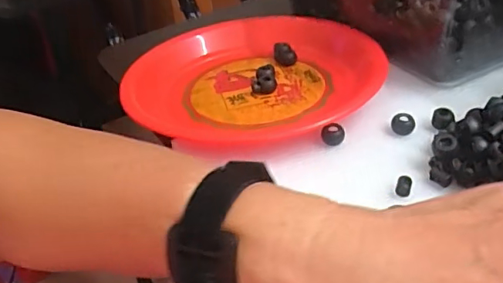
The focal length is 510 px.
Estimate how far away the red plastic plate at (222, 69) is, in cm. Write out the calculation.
Opposite edges: (119, 98), (387, 61)
Actual size: about 25.7 cm
Size in the image = sqrt((387 - 119)^2 + (98 - 61)^2) = 271 px
Depth = focal length * actual size / size in the image = 510 * 25.7 / 271 = 48.4 cm
